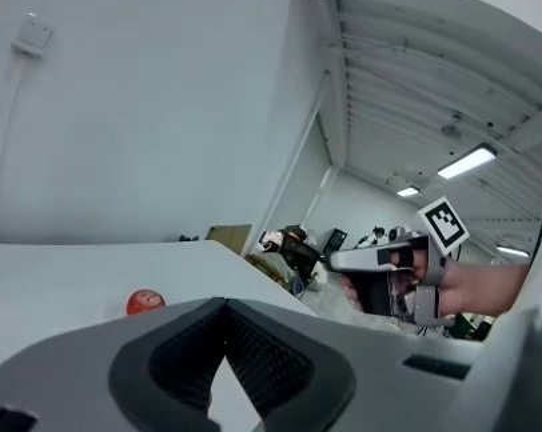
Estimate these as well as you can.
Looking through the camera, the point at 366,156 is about four thousand two hundred seventy-eight millimetres away.
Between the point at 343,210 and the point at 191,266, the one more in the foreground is the point at 191,266.
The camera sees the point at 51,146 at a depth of two hundred ninety-nine millimetres.
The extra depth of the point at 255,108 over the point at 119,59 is six hundred ninety-five millimetres.
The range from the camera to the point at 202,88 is six hundred sixty-five millimetres.
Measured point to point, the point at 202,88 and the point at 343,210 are five thousand thirty-five millimetres apart.
